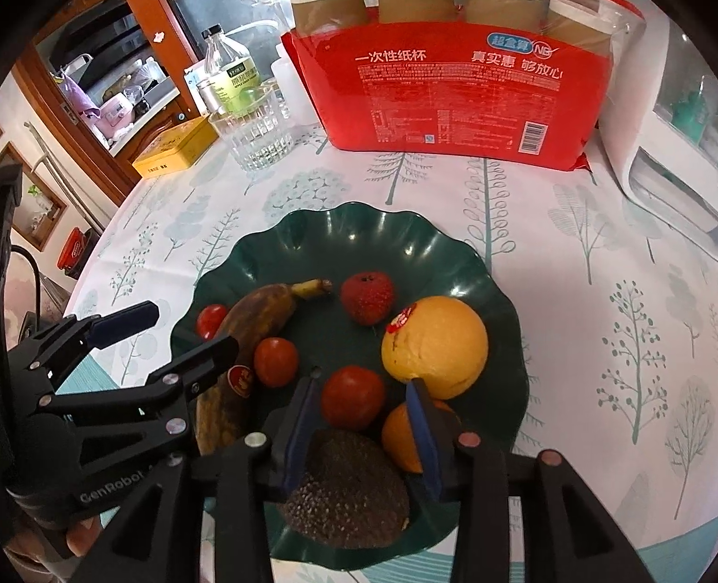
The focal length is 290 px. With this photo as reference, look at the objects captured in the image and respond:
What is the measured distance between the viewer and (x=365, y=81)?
0.193 meters

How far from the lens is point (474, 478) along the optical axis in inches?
2.24

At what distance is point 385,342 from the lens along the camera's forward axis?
14.2 cm

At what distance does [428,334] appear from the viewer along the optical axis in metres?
0.126

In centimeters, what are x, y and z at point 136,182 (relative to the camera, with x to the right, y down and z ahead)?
(-99.8, -51.5, 92.0)

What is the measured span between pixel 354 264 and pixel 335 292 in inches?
0.99

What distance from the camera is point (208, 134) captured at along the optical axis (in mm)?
388

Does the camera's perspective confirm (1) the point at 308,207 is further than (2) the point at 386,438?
Yes

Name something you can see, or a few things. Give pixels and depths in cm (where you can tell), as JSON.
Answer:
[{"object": "white appliance", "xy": [676, 139]}, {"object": "avocado", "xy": [346, 493], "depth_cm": 9.3}, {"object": "dark green wavy plate", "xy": [341, 229], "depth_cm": 20.8}, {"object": "glass", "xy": [253, 130]}, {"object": "tomato", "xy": [211, 318], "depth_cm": 18.4}, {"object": "lychee", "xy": [366, 291], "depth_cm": 16.6}]

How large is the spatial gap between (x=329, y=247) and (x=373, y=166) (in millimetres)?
116

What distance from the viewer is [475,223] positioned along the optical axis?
21.3 cm

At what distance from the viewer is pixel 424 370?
0.123m

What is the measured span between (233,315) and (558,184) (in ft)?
1.015

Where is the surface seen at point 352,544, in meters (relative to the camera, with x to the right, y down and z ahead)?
(-0.003, 0.112, 0.090)

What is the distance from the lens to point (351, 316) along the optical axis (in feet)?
0.567

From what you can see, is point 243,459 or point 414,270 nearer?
point 243,459

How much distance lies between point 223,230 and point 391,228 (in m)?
0.182

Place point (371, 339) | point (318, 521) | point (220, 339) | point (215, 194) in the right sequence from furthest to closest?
point (215, 194)
point (371, 339)
point (220, 339)
point (318, 521)
